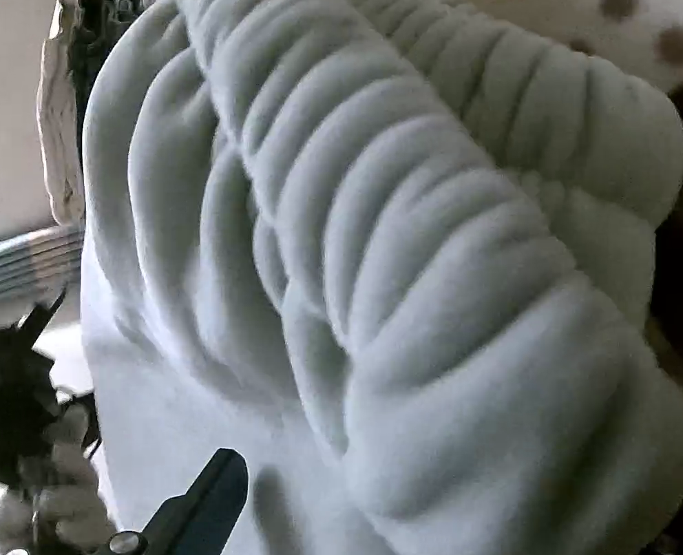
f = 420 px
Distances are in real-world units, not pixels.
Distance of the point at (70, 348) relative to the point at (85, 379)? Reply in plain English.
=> The vector from the point at (85, 379) to the point at (70, 348) has a length of 0.9 ft.
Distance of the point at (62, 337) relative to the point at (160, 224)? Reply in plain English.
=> The vector from the point at (160, 224) to the point at (62, 337) has a length of 9.8 ft.
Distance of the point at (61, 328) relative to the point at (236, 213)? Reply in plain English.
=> The vector from the point at (236, 213) to the point at (61, 328) has a length of 10.1 ft.
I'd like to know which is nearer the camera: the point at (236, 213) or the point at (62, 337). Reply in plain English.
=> Of the point at (236, 213) and the point at (62, 337), the camera is closer to the point at (236, 213).
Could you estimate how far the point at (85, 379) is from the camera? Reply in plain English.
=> The point at (85, 379) is at a depth of 7.5 ft.
